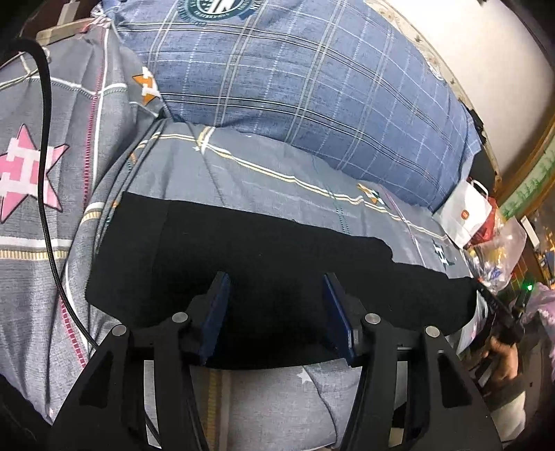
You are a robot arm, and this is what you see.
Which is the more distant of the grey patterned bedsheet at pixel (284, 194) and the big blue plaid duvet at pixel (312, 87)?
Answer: big blue plaid duvet
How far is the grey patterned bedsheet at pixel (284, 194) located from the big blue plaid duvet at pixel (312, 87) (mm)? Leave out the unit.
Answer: 263
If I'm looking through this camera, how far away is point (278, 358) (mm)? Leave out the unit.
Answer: 146
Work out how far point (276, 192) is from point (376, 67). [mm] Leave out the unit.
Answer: 420
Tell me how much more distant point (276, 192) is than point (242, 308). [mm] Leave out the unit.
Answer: 142
